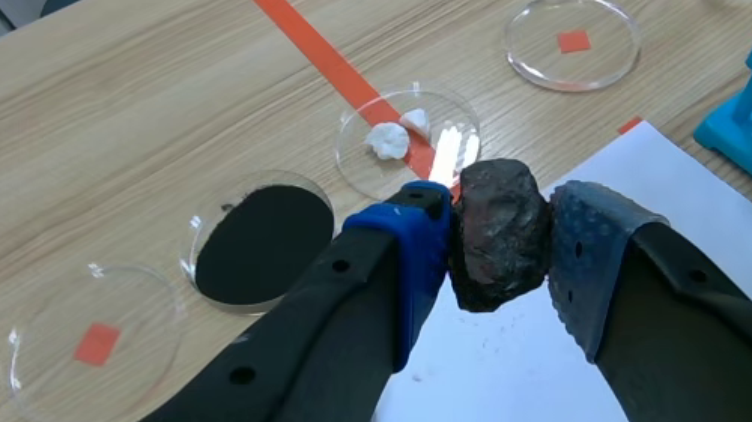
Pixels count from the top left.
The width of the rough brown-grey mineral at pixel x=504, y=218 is 2.2 cm.
